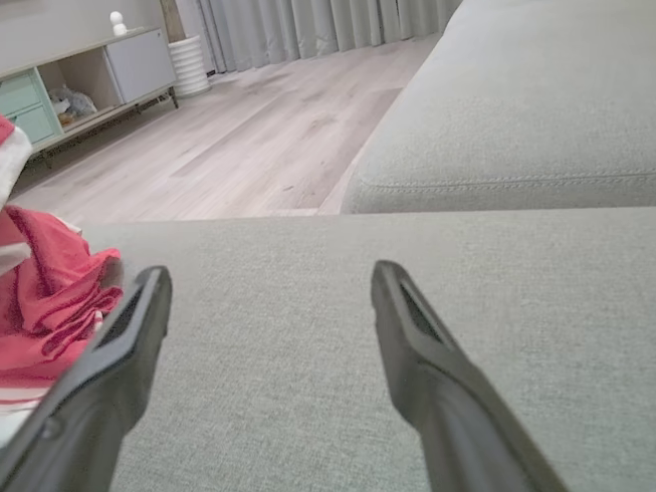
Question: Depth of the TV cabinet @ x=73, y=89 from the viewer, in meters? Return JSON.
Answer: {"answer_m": 2.63}

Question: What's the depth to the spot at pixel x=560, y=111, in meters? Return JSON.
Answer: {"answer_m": 0.57}

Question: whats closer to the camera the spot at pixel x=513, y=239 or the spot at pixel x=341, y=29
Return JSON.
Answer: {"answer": "spot at pixel x=513, y=239"}

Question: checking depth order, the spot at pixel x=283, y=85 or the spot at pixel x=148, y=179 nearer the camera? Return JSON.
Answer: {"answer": "spot at pixel x=148, y=179"}

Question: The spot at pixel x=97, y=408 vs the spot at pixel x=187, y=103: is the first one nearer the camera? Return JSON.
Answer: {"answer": true}

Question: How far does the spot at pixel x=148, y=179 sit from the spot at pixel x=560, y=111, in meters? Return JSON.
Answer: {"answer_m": 1.63}

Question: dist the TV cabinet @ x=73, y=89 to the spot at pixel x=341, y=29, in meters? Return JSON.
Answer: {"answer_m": 1.91}

